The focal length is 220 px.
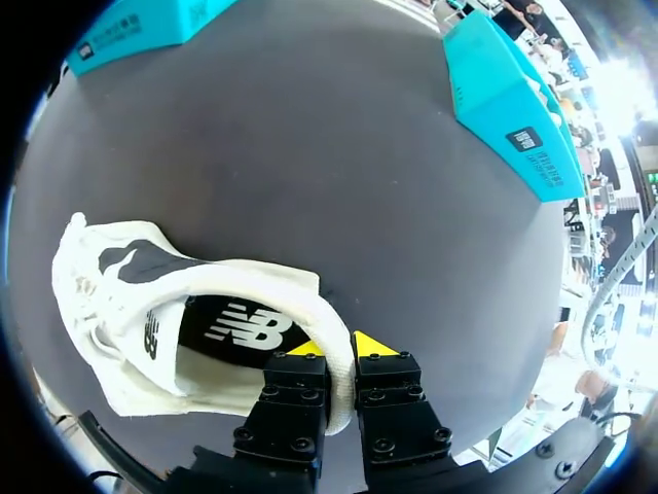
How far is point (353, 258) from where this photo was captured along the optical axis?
19.5 cm

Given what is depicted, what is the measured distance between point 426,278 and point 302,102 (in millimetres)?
226

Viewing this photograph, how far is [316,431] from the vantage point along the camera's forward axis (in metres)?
0.05

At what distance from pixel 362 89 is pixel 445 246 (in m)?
0.21

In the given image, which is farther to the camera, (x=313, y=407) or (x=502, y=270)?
(x=502, y=270)

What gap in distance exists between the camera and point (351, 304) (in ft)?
0.64

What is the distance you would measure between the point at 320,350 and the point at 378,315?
12.1cm

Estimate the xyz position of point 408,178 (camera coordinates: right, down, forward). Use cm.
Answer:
(7.0, -8.0, 21.5)

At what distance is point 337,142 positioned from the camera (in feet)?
0.62

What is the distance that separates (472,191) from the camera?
0.25 m

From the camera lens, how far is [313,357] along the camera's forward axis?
0.09 meters

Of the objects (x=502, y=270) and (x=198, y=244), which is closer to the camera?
(x=198, y=244)

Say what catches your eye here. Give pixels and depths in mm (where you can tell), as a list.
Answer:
- teal box (504, 103)
- black insole (241, 326): 121 mm
- shoe (153, 309)

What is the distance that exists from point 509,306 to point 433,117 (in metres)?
0.33

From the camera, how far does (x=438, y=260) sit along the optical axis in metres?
0.23

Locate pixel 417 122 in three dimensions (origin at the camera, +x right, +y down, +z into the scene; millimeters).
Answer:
(92, -161, 222)

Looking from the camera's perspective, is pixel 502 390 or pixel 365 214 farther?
pixel 502 390

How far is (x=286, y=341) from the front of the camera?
0.417 ft
